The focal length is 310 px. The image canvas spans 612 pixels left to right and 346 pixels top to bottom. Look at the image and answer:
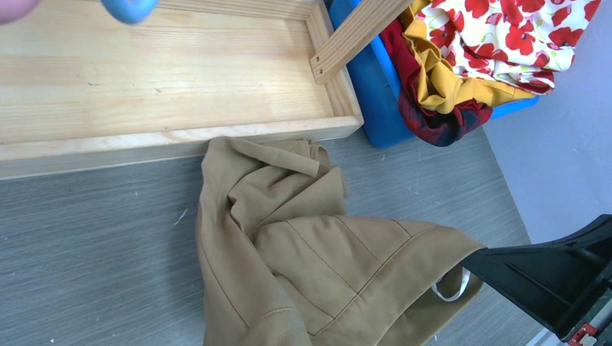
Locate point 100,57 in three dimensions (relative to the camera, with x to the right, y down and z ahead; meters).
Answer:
(-0.207, -0.119, 0.312)

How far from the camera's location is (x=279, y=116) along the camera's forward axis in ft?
1.325

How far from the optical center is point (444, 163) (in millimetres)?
550

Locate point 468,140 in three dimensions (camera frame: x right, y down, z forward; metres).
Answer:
(0.302, -0.065, 0.573)

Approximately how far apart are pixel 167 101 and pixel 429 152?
16.24 inches

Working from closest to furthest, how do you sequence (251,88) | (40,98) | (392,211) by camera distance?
1. (40,98)
2. (251,88)
3. (392,211)

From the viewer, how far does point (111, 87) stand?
0.319m

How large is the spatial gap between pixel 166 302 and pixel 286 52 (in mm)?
339

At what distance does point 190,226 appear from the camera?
37.1 cm

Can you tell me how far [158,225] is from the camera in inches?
14.03

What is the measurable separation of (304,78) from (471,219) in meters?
0.428

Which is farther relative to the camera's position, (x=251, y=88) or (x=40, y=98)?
(x=251, y=88)

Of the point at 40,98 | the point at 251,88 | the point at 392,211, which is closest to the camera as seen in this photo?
the point at 40,98

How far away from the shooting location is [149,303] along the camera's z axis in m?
0.358

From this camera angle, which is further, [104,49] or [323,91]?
[323,91]

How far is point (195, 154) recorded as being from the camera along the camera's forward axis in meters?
0.359

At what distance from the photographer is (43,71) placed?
0.294 m

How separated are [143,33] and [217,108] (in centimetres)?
10.6

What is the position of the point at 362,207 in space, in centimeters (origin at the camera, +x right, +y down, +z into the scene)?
(8.8, 4.9, 47.9)

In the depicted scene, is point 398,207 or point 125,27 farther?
point 398,207

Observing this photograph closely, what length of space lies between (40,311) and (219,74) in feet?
1.018

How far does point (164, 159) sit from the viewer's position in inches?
13.75

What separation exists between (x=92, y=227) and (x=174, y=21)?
239mm
